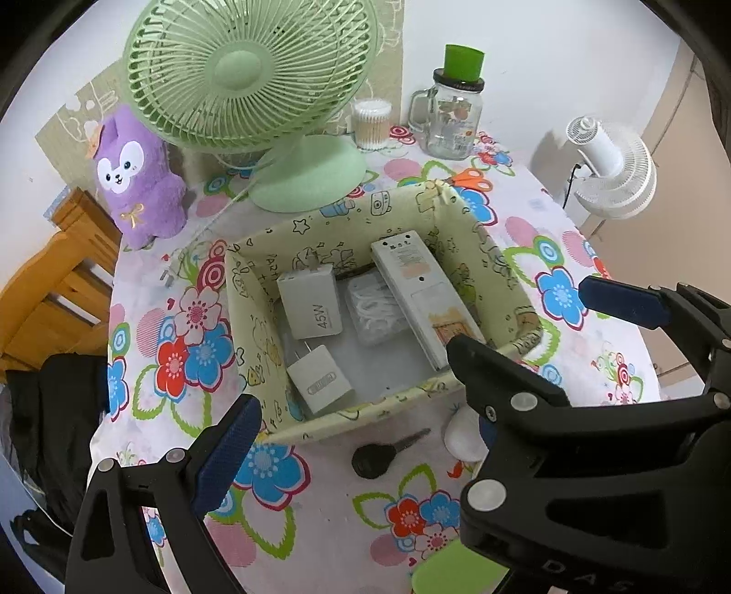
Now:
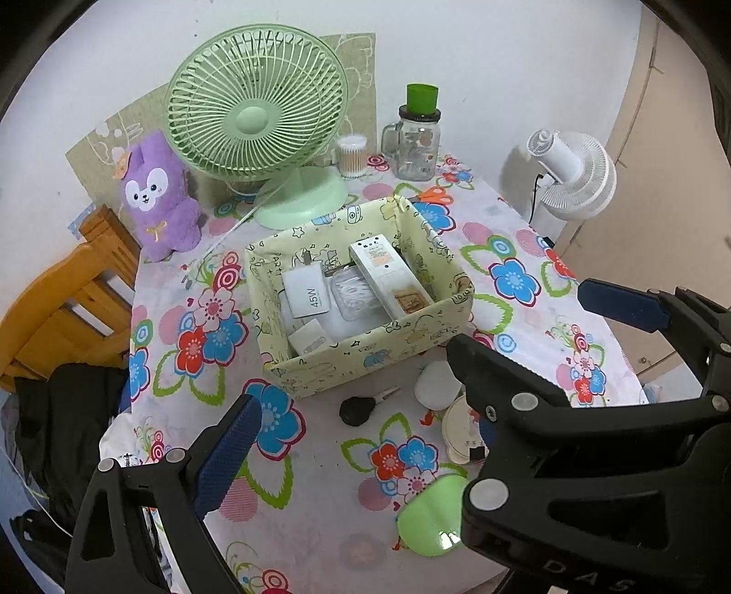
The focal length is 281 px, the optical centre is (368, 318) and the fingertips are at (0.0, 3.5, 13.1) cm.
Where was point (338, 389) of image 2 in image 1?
[351, 433]
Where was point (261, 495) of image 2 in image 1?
[259, 544]
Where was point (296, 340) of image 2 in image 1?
[296, 372]
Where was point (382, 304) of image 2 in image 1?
[411, 328]
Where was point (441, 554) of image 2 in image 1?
out of view
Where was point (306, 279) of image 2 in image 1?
[311, 291]
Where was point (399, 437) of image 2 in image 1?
[421, 492]
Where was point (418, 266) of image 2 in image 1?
[460, 278]
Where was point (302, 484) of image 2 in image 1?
[306, 537]
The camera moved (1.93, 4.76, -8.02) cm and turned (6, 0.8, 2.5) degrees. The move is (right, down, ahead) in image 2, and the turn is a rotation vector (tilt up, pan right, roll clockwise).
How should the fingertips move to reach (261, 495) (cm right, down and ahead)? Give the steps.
Match in image 1: (259, 544)
Lens distortion: too large to triangulate
Depth ~ 24.4 cm
Right of the camera ~ -11.6 cm
Down from the camera ~ 19.2 cm
From the fingertips = (right, down, depth) - fingertips = (-11.6, 19.2, 24.4) - (0.0, 3.5, 13.1) = (-11.6, 15.7, 11.3) cm
Between the fingers? no
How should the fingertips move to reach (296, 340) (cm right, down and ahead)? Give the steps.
Match in image 1: (296, 372)
Lens distortion: small
With the camera's turn undone = (296, 372) rotated by (-6, -0.8, -2.5) degrees = (293, 407)
Parallax in y = 407 - 340 = 67 px
Pixels from centre = 407 - 318 = 89 px
Depth = (focal length * move down - pixels from centre * move ahead) / parallax = (281 * 4.76 - 89 * (-8.02)) / 67 = (1337.56 - (-713.78)) / 67 = 2051.34 / 67 = 30.6 cm
Right of the camera ~ -8.1 cm
Down from the camera ~ 2.4 cm
From the fingertips = (right, down, depth) - fingertips = (-8.1, 2.4, 30.6) - (0.0, 3.5, 13.1) = (-8.1, -1.1, 17.5) cm
Between the fingers? no
